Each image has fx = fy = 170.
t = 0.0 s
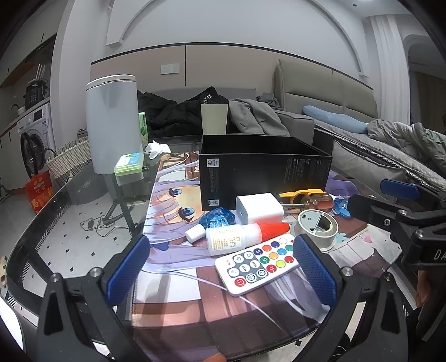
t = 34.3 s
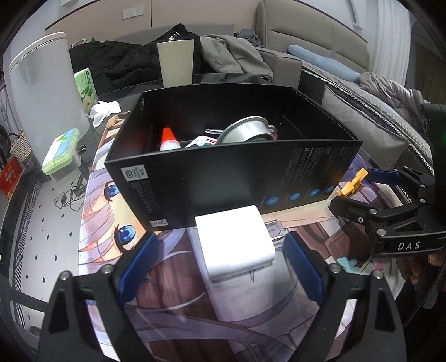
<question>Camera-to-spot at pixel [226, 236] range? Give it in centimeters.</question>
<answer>9.7 centimeters.</answer>
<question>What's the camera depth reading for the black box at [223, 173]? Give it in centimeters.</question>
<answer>9.2 centimeters.</answer>
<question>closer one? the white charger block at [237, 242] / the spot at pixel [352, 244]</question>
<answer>The white charger block at [237, 242].</answer>
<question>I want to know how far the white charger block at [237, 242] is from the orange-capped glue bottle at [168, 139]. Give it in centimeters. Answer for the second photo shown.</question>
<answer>11.7 centimeters.</answer>
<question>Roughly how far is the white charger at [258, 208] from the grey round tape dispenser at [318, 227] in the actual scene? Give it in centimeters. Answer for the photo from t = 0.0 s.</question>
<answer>7.0 centimeters.</answer>
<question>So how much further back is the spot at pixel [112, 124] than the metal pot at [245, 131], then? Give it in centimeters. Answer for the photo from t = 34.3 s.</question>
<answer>11.3 centimeters.</answer>
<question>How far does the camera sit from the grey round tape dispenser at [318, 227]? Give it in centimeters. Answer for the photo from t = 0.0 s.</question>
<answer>15.9 centimeters.</answer>
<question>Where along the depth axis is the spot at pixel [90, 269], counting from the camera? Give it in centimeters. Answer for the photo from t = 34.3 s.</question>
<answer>9.5 centimeters.</answer>
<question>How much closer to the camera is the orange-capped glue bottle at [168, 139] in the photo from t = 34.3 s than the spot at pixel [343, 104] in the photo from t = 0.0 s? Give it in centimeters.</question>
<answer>133.2 centimeters.</answer>
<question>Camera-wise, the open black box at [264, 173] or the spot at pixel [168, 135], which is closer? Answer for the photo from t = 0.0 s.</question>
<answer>The open black box at [264, 173].</answer>
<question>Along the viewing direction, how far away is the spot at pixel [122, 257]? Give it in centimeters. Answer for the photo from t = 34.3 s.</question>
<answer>7.3 centimeters.</answer>
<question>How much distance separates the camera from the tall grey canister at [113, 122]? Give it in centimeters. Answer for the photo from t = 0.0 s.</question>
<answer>29.6 centimeters.</answer>
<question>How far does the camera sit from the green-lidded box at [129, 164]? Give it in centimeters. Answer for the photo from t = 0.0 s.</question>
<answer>26.5 centimeters.</answer>
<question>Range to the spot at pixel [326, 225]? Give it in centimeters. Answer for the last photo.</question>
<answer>13.2 centimeters.</answer>
